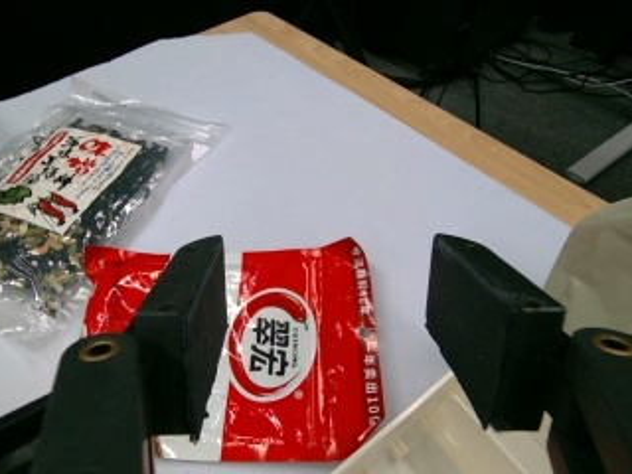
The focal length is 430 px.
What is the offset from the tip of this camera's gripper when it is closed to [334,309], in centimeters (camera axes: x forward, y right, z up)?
(19.7, 1.1, -4.5)

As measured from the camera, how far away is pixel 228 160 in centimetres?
42.3

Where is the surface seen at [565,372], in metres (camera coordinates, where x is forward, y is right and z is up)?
(0.069, 0.039, -0.021)

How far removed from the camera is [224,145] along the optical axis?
1.436ft

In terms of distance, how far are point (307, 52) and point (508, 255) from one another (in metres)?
0.384

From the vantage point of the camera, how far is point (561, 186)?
1.416 feet

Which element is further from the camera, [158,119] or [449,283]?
[158,119]

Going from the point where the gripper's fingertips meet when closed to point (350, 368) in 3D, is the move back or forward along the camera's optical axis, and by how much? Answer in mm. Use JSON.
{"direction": "forward", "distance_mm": 168}

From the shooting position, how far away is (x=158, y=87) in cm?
49.9

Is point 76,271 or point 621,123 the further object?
point 621,123

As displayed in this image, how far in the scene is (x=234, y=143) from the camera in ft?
1.443

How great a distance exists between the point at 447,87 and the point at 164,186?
60.01 inches

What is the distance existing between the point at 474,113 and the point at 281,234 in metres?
1.419

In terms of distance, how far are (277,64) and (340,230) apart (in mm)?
273

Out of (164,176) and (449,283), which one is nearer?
(449,283)

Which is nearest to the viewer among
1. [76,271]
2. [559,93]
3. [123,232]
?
[76,271]

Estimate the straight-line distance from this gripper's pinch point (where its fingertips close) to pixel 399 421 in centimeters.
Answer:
14.9

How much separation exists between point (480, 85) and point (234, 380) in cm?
170.0

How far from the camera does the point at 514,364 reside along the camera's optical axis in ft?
0.238

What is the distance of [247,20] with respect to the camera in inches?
25.13

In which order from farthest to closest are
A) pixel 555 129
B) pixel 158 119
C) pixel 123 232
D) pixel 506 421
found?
pixel 555 129 > pixel 158 119 > pixel 123 232 > pixel 506 421

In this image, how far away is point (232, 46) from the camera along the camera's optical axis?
560mm

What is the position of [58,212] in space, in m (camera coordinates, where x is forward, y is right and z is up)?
(0.349, -0.217, 0.021)

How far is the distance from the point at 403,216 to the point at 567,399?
1.053 ft

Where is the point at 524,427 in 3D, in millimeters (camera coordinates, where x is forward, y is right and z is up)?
(76, 36, -33)

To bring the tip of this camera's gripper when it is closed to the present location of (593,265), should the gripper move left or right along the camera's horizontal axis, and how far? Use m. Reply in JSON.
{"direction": "right", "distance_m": 0.135}

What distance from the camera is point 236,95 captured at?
491 millimetres
